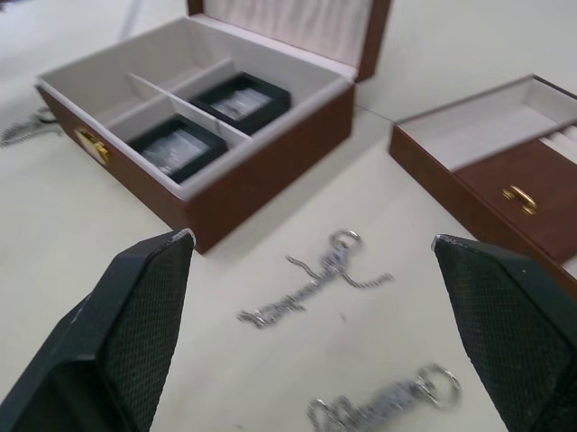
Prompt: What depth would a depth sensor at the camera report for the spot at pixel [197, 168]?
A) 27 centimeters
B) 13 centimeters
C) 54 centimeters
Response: A

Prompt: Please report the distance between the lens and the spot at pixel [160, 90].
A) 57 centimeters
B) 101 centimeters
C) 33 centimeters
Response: C

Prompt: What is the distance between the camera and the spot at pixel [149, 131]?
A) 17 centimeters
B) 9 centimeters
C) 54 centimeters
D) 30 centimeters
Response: D

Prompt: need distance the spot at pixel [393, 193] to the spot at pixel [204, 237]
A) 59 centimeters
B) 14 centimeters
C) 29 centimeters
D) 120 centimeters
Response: B

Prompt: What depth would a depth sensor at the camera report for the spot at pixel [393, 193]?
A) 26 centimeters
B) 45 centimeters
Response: A

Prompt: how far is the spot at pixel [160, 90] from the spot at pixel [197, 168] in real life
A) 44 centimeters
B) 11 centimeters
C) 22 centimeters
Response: B

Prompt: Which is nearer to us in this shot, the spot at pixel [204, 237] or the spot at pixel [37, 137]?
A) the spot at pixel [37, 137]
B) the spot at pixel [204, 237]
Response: B

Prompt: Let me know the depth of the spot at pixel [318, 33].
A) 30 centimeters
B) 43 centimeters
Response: A

